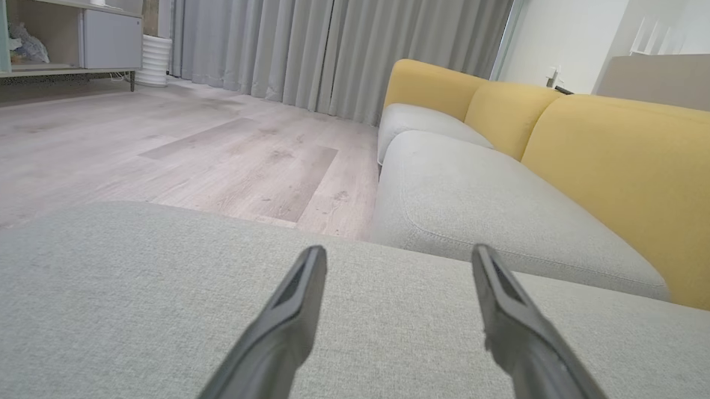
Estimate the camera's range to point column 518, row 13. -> Somewhere near 3.06 m.
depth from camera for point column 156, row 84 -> The depth is 3.02 m.
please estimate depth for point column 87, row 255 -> 0.32 m, roughly.
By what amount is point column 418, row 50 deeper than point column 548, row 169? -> Looks like 2.13 m.
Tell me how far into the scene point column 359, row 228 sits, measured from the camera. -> Depth: 1.36 m.
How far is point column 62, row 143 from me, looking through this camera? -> 1.53 m or so.
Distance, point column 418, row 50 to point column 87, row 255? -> My estimate is 3.56 m.
